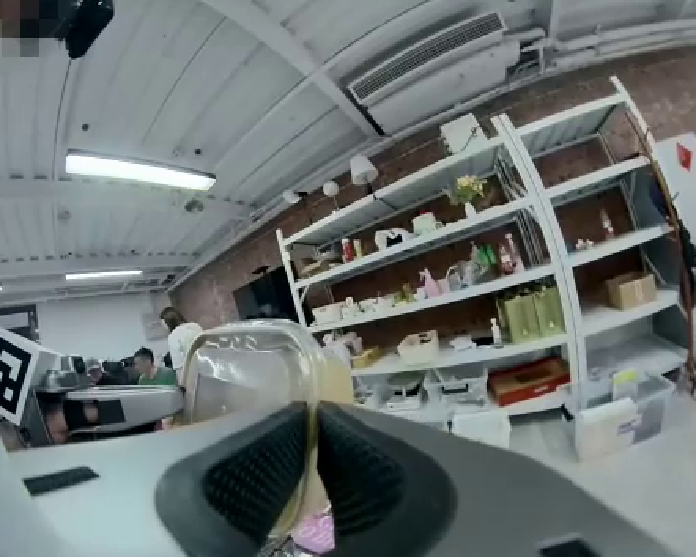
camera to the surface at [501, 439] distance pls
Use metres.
1.096 m.

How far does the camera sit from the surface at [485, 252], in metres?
1.666 m.

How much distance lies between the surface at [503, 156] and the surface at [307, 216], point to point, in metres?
2.047 m.

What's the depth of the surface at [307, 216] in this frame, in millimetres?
2764 mm.

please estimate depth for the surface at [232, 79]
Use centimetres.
128.4 cm.

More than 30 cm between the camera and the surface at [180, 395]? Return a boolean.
False

